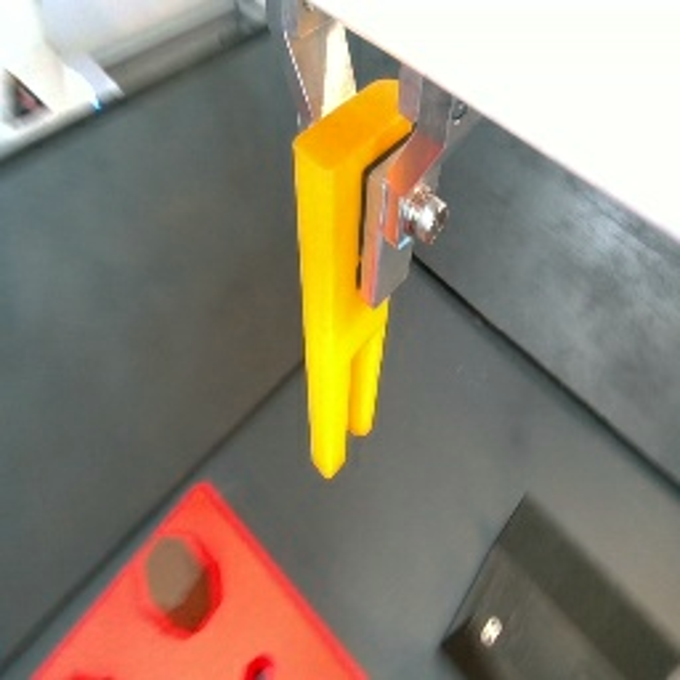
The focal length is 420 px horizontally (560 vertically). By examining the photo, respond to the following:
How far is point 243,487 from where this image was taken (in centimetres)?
35.1

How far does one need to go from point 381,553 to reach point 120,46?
75.0 centimetres

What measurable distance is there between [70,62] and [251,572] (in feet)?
2.234

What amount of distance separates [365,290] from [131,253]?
0.785 feet

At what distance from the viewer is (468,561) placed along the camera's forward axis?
1.086 ft

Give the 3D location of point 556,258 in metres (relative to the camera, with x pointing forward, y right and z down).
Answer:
(0.406, 0.220, -0.062)

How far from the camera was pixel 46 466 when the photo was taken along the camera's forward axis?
0.289 metres

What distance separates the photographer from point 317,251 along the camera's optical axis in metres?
0.136

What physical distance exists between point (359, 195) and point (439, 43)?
0.160ft

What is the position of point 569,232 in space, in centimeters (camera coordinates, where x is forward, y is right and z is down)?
(40.1, 23.1, -8.1)

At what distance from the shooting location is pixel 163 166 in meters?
0.325

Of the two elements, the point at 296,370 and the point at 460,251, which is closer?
the point at 296,370

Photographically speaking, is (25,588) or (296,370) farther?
(296,370)

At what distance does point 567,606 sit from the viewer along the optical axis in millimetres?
307

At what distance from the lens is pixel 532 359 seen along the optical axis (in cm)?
42.3

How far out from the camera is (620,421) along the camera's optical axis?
37.8 centimetres

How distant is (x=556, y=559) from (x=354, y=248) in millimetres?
276

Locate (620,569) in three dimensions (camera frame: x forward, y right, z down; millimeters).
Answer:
(333, 233, 138)

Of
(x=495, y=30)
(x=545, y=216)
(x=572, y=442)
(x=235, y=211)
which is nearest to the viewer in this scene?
(x=495, y=30)

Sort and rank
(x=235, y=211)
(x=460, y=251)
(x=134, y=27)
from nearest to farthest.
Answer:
(x=235, y=211)
(x=460, y=251)
(x=134, y=27)

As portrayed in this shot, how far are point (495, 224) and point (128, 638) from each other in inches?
16.35

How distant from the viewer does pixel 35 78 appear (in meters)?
0.393

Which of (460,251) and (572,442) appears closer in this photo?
(572,442)
